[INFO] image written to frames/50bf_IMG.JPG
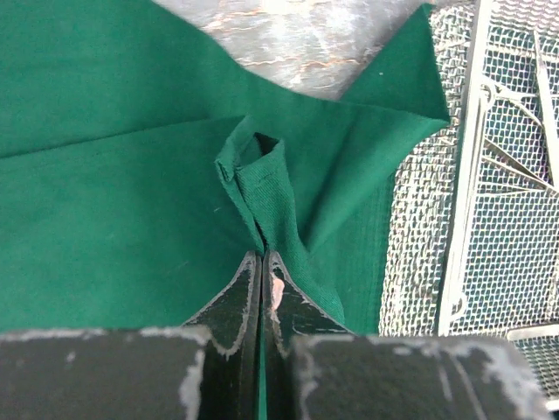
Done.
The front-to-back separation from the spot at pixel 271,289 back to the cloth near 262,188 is 48 mm.
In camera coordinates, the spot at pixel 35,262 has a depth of 195 mm.
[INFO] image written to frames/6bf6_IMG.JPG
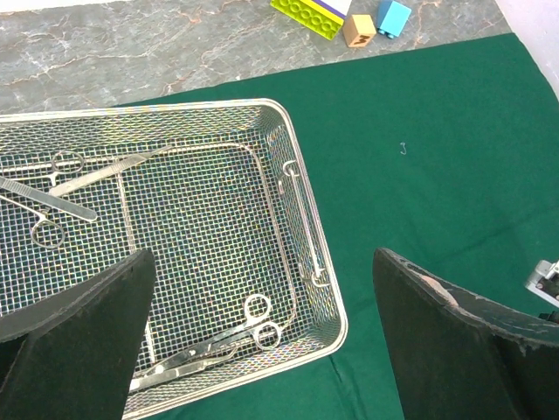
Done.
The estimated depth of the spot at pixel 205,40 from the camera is 454 mm.
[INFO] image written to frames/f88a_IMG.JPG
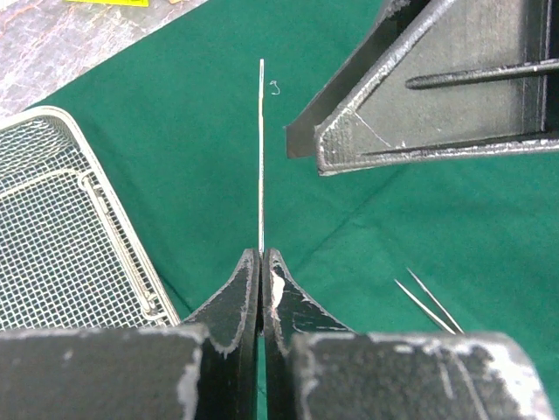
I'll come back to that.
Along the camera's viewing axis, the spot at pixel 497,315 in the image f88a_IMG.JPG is 356 mm out.
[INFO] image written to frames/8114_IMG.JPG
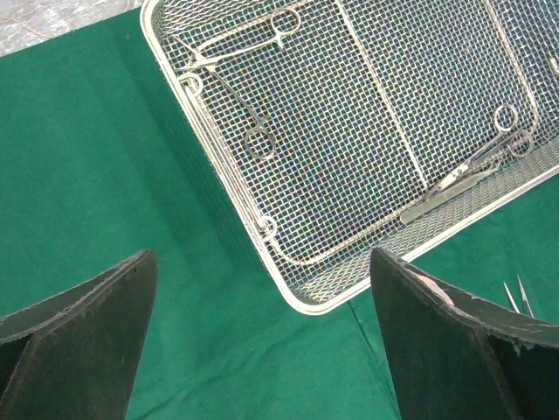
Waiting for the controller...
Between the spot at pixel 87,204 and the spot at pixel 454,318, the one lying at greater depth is the spot at pixel 87,204.
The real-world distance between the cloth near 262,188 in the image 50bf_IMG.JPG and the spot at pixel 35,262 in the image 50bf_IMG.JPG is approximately 136 mm.
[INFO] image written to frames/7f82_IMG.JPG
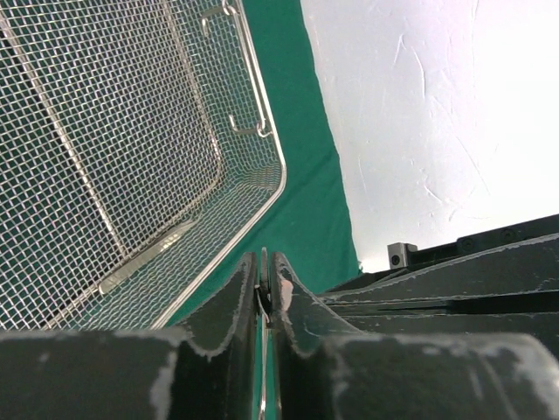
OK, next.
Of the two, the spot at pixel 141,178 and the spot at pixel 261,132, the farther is the spot at pixel 261,132.
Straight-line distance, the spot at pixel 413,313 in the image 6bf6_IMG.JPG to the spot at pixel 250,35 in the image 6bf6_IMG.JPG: 454 mm.
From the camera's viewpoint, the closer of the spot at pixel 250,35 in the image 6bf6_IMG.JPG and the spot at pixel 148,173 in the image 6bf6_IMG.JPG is the spot at pixel 148,173 in the image 6bf6_IMG.JPG.
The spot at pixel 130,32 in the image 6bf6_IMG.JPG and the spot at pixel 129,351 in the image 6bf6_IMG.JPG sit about 410 mm from each other.
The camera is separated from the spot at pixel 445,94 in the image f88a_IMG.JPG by 119 mm.
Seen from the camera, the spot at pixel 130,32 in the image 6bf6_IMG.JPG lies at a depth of 422 mm.
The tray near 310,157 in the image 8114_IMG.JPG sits 335 mm from the camera.
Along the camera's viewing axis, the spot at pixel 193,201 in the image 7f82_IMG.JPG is 365 mm out.
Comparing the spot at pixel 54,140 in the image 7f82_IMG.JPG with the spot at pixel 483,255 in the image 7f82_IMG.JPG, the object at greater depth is the spot at pixel 54,140 in the image 7f82_IMG.JPG.
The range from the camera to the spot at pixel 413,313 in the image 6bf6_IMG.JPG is 109 mm.
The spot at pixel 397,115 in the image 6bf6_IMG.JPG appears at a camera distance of 530 mm.
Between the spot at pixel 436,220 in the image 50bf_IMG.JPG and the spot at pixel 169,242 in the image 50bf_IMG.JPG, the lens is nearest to the spot at pixel 169,242 in the image 50bf_IMG.JPG.
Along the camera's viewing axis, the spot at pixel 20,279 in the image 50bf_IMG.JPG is 194 mm out.
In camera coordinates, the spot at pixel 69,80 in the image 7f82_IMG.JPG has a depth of 256 mm.
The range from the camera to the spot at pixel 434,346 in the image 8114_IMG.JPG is 93 mm.
